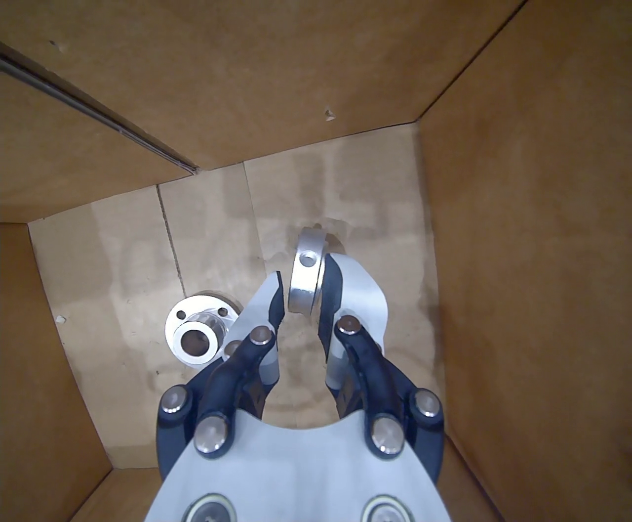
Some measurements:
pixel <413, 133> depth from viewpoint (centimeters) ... 15
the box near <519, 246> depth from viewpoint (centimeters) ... 9
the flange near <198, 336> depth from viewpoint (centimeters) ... 16
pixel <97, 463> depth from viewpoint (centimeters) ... 18
